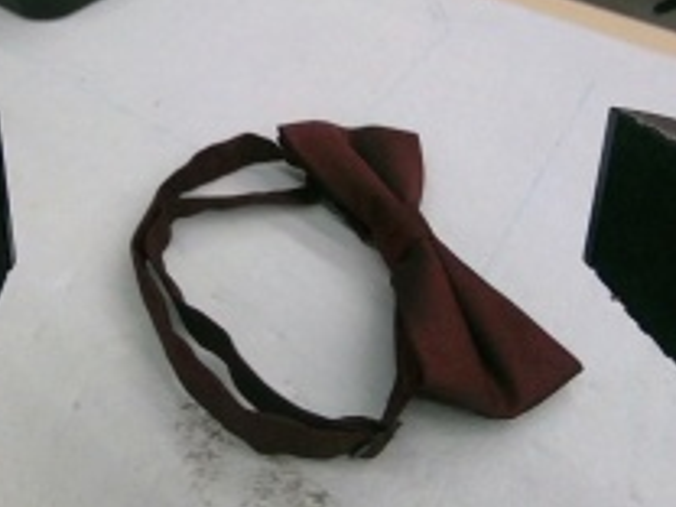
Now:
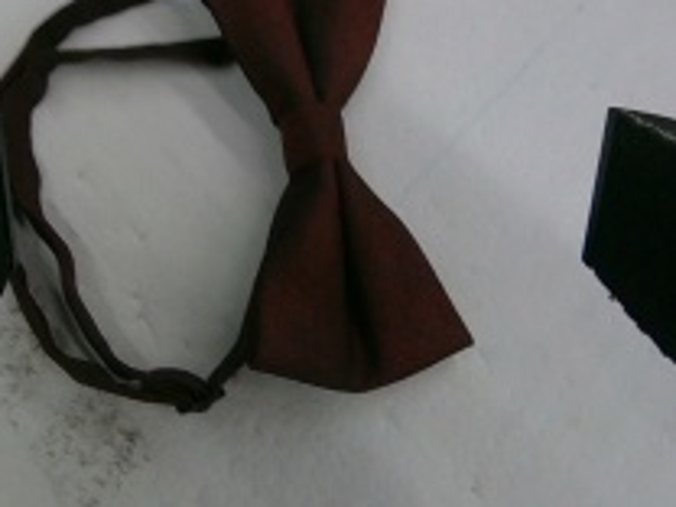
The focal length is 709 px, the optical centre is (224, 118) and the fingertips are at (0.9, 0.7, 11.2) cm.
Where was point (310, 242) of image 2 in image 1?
[432, 292]
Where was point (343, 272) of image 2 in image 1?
[463, 317]
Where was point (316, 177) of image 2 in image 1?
[419, 249]
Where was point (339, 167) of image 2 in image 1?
[433, 243]
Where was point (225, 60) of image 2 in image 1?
[311, 199]
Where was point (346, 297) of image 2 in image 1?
[471, 338]
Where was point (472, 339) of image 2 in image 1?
[582, 366]
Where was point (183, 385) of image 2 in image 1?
[361, 422]
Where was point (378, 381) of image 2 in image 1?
[519, 408]
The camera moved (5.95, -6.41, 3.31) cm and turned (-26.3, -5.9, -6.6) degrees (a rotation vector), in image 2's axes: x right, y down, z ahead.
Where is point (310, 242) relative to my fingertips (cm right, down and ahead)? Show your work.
Match in image 1: (432, 292)
Lens distortion: small
With the camera's turn undone = (432, 292) rotated by (26.3, 5.9, 6.6) degrees = (509, -11)
Disparity in y = -11 - 242 = -253 px
Pixels from centre = -11 - 118 = -129 px
Depth = (focal length * move down - pixels from centre * move ahead) / disparity = (709 * (-6.41) - (-129) * 3.31) / (-253) = (-4544.69 - (-426.99)) / (-253) = -4117.7 / (-253) = 16.3 cm
Right of the camera = (x - centre x) * depth / focal length = (310 - 224) * 16.3 / 709 = 2.0 cm
Down from the camera = (y - centre y) * depth / focal length = (242 - 118) * 16.3 / 709 = 2.9 cm
Offset = (right, down, depth) - fingertips = (2.0, 2.9, 16.3) - (0.9, 0.7, 11.2) = (1.1, 2.2, 5.1) cm
Between the fingers? no
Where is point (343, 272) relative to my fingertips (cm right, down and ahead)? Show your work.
Match in image 1: (463, 317)
Lens distortion: small
With the camera's turn undone = (463, 317) rotated by (26.3, 5.9, 6.6) degrees = (534, 18)
Disparity in y = 18 - 272 = -254 px
Pixels from centre = 18 - 118 = -100 px
Depth = (focal length * move down - pixels from centre * move ahead) / disparity = (709 * (-6.41) - (-100) * 3.31) / (-254) = (-4544.69 - (-331)) / (-254) = -4213.69 / (-254) = 16.6 cm
Right of the camera = (x - centre x) * depth / focal length = (343 - 224) * 16.6 / 709 = 2.8 cm
Down from the camera = (y - centre y) * depth / focal length = (272 - 118) * 16.6 / 709 = 3.6 cm
Offset = (right, down, depth) - fingertips = (2.8, 3.6, 16.6) - (0.9, 0.7, 11.2) = (1.9, 2.9, 5.4) cm
Between the fingers? no
